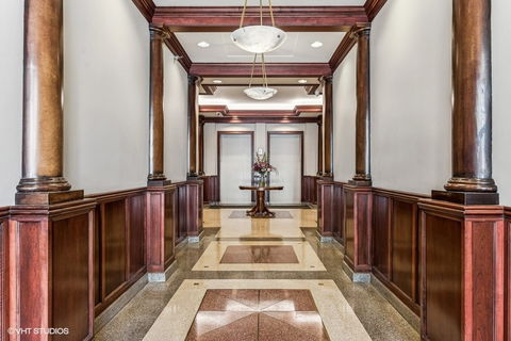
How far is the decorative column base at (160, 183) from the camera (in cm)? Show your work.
Edge pixels: (147, 183), (171, 183)
True span ≈ 27.4 cm
Span in pixels = 171 - 147 = 24 px
Focal length ≈ 310 px
Distance = focal length · true span / span in pixels = 310 · 27.4 / 24 = 353.9 cm
